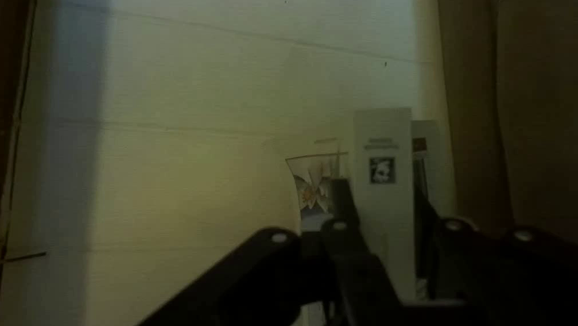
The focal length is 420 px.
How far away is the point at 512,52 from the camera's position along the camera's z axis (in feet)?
0.891

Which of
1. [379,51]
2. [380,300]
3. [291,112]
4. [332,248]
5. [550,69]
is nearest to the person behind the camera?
[380,300]

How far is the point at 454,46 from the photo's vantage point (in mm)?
358

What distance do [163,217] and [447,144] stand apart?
24.6 cm

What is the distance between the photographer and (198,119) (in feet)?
1.010

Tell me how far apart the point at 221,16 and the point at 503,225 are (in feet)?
0.854

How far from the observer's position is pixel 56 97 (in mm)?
281

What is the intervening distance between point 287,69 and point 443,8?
0.164 meters

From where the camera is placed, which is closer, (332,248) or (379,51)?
(332,248)

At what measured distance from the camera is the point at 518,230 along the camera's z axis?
12.2 cm

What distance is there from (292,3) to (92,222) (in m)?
0.225

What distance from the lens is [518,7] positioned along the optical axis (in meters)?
0.263

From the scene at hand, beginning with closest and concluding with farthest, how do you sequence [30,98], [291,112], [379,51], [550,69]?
[550,69]
[30,98]
[291,112]
[379,51]

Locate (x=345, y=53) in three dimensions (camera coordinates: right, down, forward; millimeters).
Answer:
(48, -93, 354)

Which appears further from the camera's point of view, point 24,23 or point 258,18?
point 258,18

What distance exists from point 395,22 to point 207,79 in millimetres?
179

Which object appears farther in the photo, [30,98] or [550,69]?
[30,98]

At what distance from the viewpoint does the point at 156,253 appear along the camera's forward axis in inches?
11.23

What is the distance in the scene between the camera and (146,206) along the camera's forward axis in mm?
288

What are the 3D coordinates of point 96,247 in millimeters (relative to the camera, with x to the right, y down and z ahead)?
(-123, 54, 274)

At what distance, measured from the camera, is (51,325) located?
260 millimetres

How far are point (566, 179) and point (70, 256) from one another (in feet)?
0.995

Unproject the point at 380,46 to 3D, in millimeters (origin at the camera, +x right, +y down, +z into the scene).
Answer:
(80, -102, 365)
